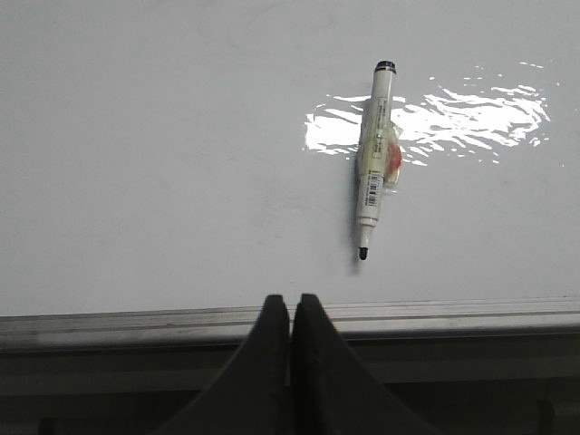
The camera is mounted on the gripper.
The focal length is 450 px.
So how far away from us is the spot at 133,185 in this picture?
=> approx. 0.316 metres
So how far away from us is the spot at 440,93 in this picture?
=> approx. 0.340 metres
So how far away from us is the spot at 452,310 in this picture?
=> approx. 0.286 metres
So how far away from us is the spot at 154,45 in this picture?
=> approx. 0.353 metres
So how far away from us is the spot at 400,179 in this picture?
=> approx. 0.318 metres
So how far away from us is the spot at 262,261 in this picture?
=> approx. 0.298 metres
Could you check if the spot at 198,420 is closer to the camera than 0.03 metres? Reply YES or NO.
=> NO
